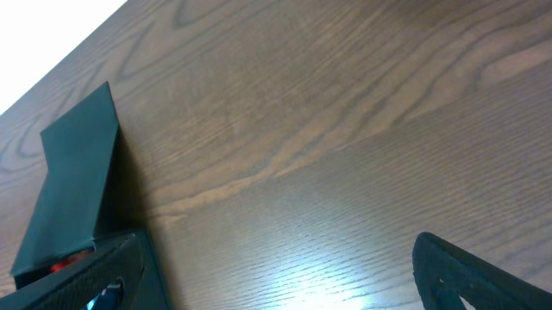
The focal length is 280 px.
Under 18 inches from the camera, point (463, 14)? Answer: Yep
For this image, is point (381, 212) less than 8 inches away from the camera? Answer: Nope
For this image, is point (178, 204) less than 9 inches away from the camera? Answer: Nope
